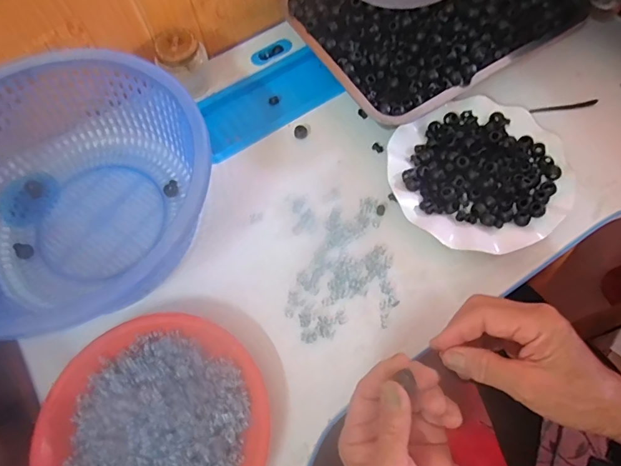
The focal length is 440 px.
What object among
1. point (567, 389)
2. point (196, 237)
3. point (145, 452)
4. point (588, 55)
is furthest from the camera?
point (588, 55)

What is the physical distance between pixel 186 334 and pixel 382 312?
185 millimetres

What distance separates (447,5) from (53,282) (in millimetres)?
506

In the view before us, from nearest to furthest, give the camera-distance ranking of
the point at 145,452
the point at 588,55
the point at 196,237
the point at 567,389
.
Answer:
the point at 567,389, the point at 145,452, the point at 196,237, the point at 588,55

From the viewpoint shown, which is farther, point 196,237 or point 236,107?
point 236,107

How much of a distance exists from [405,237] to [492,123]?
0.156 metres

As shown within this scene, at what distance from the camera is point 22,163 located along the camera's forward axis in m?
0.496

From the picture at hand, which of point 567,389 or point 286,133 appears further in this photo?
point 286,133

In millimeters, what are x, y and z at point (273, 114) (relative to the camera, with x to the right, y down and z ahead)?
(-46, -147, 546)

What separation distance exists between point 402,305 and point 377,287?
0.030 m

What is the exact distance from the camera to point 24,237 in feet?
1.570

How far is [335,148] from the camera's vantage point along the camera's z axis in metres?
0.503

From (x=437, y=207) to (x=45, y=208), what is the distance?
1.401ft

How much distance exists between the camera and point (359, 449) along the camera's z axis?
1.033ft

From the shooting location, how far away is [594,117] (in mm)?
494

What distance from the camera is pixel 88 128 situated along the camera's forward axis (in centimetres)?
51.3

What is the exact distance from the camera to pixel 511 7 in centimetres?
48.5

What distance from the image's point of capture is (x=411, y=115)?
461 millimetres

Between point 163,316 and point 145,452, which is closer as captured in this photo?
point 145,452

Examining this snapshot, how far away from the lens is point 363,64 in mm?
507

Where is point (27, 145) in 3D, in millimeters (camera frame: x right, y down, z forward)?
(-311, -96, 493)

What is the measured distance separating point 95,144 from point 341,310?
350mm

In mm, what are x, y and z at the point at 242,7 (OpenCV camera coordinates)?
(-83, -278, 545)
